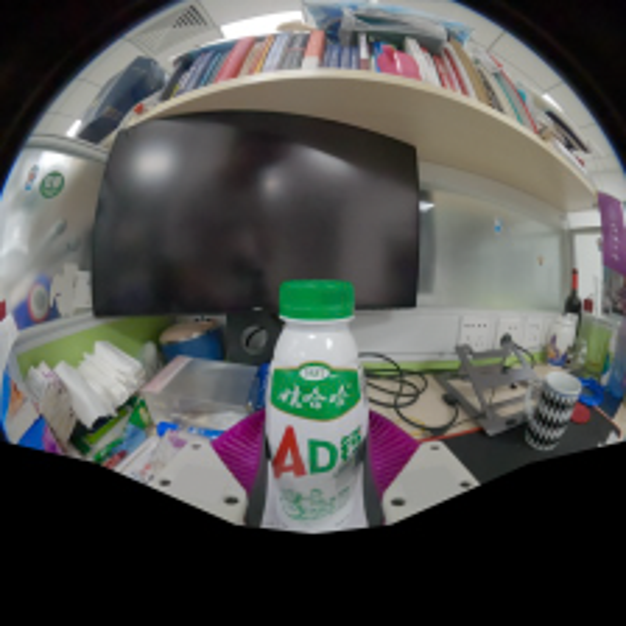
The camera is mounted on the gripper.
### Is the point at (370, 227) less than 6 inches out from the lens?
nope

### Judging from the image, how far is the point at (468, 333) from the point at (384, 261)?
about 10.8 inches

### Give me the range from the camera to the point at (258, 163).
about 11.9 inches

